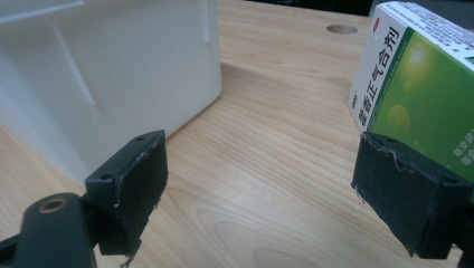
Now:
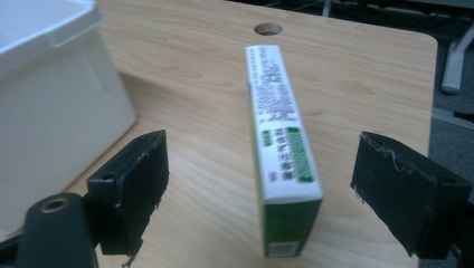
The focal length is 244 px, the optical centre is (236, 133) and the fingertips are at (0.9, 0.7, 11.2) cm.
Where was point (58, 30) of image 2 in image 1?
out of view
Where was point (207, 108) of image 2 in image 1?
[296, 90]
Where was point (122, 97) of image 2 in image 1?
[217, 63]
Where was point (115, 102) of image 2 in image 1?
[212, 66]
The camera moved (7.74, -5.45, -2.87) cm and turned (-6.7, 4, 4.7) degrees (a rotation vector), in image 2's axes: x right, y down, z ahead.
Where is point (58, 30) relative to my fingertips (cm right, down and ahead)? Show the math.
Match in image 1: out of view, so can't triangulate
Depth by eye ≈ 17.0 cm
Right of the camera ≈ -12.5 cm
Down from the camera ≈ -7.3 cm
Offset = (right, down, depth) - fingertips = (-12.5, -7.3, 17.0) - (0.9, 0.7, 11.2) = (-13.4, -8.0, 5.8) cm
Between the fingers? no
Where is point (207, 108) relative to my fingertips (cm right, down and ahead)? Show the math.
Match in image 1: (296, 90)
Lens distortion: small
Without the rotation = (296, 90) rotated by (6.7, -4, -4.7) degrees = (275, 56)
Parallax in x = 275 - 207 = 68 px
Pixels from centre = 275 - 236 = 39 px
Depth = (focal length · move right - pixels from centre · move ahead) / parallax = (244 · 7.74 - 39 · (-2.87)) / 68 = (1888.56 - (-111.93)) / 68 = 2000.49 / 68 = 29.4 cm
Right of the camera = (x - centre x) · depth / focal length = (207 - 236) · 29.4 / 244 = -3.5 cm
Down from the camera = (y - centre y) · depth / focal length = (108 - 133) · 29.4 / 244 = -3.0 cm
Offset = (right, down, depth) - fingertips = (-3.5, -3.0, 29.4) - (0.9, 0.7, 11.2) = (-4.4, -3.7, 18.2) cm
Between the fingers? no
